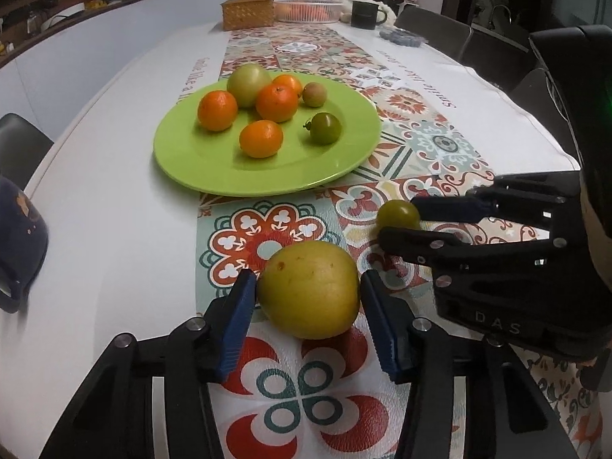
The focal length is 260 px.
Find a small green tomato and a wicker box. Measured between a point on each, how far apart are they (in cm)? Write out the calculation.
Small green tomato: at (399, 213), depth ≈ 15.6 cm
Wicker box: at (248, 11), depth ≈ 59.9 cm
Gap across the image ≈ 64.5 cm
Depth gap = 59.9 - 15.6 = 44.3 cm
Straight-line distance = √(gap across the image² + depth gap²) = √(64.5² + 44.3²) = 78.2 cm
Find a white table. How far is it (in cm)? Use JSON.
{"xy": [101, 239], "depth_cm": 16.0}
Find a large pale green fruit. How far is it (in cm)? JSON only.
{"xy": [248, 85], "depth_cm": 23.9}
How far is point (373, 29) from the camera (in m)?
0.690
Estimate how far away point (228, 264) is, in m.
0.157
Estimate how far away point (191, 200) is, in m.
0.189
